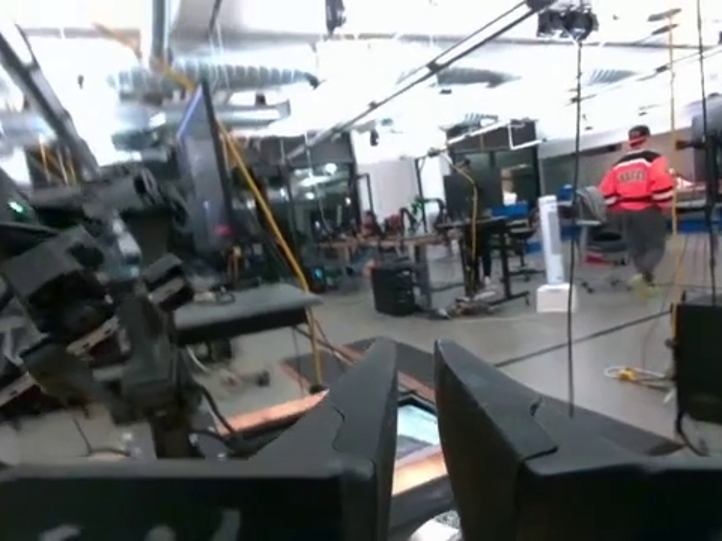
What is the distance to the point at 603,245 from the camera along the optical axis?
15.101 feet

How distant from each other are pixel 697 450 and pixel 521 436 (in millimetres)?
2387

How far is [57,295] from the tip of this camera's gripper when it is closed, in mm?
395

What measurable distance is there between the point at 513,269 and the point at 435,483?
14.857 feet

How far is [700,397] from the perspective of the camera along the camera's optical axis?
2034 millimetres

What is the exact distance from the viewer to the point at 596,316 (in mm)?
3919

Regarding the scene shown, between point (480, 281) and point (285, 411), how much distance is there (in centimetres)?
409.8

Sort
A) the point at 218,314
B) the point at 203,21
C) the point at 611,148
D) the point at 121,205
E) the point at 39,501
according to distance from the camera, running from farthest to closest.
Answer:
the point at 611,148
the point at 203,21
the point at 218,314
the point at 121,205
the point at 39,501

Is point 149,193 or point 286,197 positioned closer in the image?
point 149,193

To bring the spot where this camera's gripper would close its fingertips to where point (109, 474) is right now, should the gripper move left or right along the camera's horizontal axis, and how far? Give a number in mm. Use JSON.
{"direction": "left", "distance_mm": 32}

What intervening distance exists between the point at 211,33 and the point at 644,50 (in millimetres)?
3818

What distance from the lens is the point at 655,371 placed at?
275.1cm

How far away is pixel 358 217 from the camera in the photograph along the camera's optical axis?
5.163 metres

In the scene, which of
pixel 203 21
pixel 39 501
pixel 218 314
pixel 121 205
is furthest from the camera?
pixel 203 21

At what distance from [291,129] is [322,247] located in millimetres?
1238

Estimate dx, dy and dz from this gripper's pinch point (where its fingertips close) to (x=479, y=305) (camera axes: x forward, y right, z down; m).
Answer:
(4.442, 1.101, 0.313)

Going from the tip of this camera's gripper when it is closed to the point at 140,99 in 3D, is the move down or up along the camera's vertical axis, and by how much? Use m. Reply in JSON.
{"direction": "up", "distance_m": 1.344}

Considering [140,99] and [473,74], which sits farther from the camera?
[473,74]

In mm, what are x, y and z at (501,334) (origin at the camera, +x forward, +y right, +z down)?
(3910, 1143, 518)

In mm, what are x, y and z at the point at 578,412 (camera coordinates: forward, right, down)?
(2414, 1100, 718)

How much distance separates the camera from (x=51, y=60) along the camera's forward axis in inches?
137.36

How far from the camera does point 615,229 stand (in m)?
4.499

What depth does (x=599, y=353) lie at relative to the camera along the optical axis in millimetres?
3154

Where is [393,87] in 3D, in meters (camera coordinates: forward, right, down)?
(4.777, 0.321, -1.798)

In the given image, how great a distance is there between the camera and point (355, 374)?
0.084 m

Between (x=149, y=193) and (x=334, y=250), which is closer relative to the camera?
(x=149, y=193)

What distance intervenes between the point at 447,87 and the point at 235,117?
2.128m
